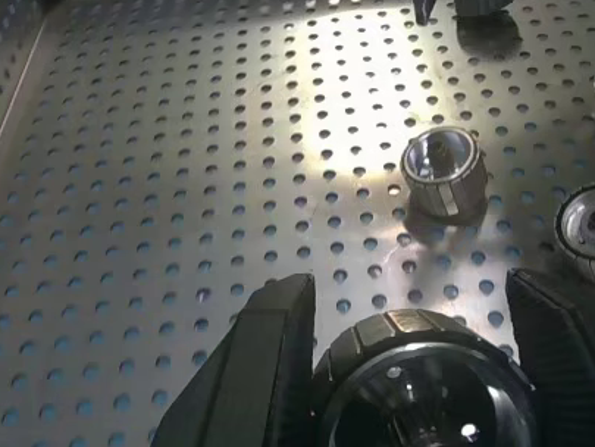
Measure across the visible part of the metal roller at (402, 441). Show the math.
Physical span: about 3.3 cm
Endpoints: (313, 441), (538, 441)
Span in the image = 538 - 313 = 225 px
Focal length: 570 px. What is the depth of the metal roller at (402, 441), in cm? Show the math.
Depth = focal length * physical span / span in the image = 570 * 3.3 / 225 = 8.4 cm
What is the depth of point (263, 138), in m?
0.308
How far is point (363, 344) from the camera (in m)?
0.088
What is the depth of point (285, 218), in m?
0.273
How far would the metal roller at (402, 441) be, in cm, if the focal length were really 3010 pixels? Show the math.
Depth = focal length * physical span / span in the image = 3010 * 3.3 / 225 = 44.1 cm
